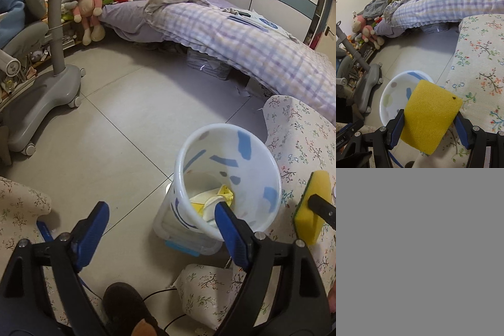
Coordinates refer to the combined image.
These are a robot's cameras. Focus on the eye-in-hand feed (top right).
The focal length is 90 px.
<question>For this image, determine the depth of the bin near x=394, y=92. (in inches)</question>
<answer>~12.1 inches.</answer>
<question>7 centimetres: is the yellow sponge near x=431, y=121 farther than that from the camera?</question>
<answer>Yes.</answer>
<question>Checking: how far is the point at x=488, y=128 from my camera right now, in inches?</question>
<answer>~3.9 inches.</answer>
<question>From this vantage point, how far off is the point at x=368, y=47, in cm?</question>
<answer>~134.1 centimetres.</answer>
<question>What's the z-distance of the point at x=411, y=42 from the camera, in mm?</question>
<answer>~970 millimetres.</answer>
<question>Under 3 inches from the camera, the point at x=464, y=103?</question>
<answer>No.</answer>
